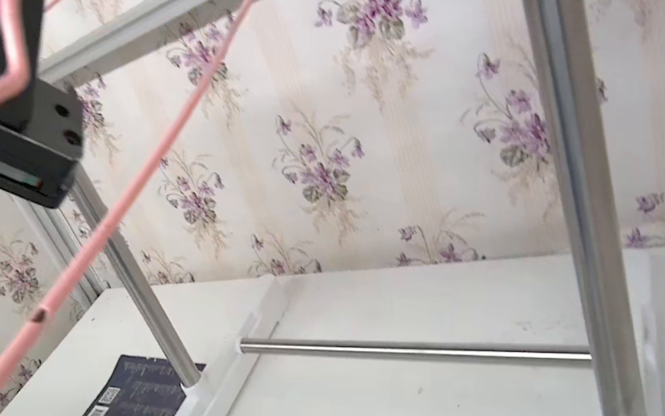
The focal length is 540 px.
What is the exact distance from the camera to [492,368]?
0.54 m

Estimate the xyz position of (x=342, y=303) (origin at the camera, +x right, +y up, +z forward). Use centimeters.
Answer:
(0.7, -11.1, 68.9)

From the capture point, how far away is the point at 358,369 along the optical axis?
58.6 cm

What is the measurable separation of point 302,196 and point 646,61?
14.36 inches

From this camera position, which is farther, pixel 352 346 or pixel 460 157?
pixel 460 157

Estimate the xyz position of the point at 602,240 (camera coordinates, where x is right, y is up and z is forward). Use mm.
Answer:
(133, -18, 334)

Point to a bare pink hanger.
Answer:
(67, 239)

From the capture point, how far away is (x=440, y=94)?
0.65m

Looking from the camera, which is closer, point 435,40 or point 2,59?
point 2,59

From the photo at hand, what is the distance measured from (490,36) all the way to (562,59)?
0.33m

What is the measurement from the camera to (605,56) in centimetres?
59.4

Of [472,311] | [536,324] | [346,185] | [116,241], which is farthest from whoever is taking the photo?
[346,185]

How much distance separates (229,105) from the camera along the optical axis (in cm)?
72.1

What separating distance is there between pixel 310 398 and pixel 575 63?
391mm

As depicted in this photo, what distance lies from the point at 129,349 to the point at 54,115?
640 millimetres

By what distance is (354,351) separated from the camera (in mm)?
579

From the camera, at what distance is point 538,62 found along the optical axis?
30.0 centimetres

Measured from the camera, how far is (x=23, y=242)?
0.88 metres
